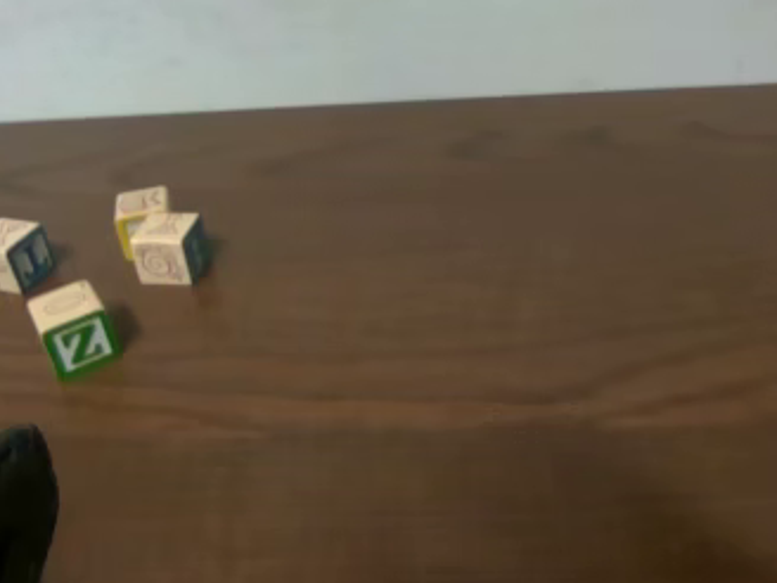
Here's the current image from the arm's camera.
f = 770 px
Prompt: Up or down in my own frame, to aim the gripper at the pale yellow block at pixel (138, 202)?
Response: Move the gripper down.

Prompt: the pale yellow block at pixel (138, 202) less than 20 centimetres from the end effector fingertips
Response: No

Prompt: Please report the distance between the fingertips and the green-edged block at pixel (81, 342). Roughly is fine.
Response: That's about 31 centimetres.

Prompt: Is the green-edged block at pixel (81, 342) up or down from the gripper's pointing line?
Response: You'd move down.

